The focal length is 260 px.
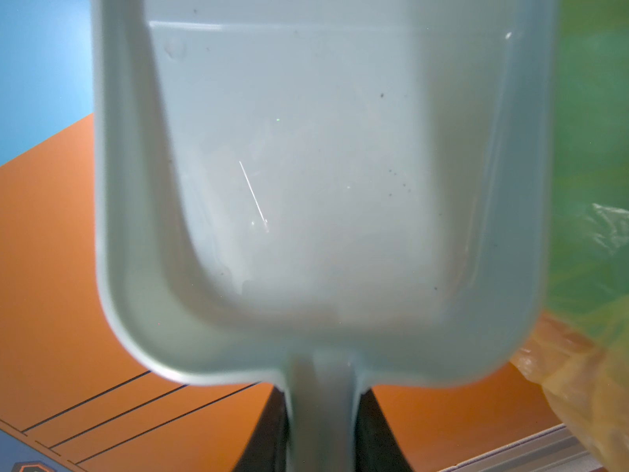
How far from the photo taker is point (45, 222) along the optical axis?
226 millimetres

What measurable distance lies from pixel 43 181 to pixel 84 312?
0.386ft

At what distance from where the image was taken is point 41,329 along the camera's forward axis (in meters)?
0.263

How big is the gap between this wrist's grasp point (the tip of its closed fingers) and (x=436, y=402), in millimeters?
343

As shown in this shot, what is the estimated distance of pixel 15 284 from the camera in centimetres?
24.4

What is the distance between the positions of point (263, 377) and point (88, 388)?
1.106 ft

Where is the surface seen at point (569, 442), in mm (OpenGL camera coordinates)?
(384, -291, -392)

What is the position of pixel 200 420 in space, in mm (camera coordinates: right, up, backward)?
(-139, -210, -330)

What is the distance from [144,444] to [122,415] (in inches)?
2.11

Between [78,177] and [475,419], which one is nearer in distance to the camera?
[78,177]

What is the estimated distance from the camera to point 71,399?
0.983 feet

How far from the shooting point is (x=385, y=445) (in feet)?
0.216

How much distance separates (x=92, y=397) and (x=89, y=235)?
0.189m

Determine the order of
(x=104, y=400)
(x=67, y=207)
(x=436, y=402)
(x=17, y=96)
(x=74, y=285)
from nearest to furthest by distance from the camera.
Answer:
1. (x=17, y=96)
2. (x=67, y=207)
3. (x=74, y=285)
4. (x=104, y=400)
5. (x=436, y=402)

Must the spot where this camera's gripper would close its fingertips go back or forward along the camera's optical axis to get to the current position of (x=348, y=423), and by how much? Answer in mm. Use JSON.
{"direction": "back", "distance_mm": 19}

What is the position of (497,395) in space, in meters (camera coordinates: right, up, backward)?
(0.254, -0.206, -0.362)

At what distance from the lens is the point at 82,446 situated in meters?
0.331

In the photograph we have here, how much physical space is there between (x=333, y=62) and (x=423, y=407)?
1.324ft

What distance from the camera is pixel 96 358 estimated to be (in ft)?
0.922

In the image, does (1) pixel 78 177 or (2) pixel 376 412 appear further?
(1) pixel 78 177

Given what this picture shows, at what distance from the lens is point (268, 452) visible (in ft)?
0.223

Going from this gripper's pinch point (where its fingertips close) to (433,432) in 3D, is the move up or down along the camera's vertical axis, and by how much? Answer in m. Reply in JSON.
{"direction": "down", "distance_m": 0.213}

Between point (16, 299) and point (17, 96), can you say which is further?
point (16, 299)

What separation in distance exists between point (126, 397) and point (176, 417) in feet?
0.197

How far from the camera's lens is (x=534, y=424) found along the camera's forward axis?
1.304 feet

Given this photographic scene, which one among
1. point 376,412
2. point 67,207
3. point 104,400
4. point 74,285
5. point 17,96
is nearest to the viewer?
point 376,412

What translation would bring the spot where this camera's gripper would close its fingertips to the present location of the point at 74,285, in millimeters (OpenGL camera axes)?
(-221, 7, -154)
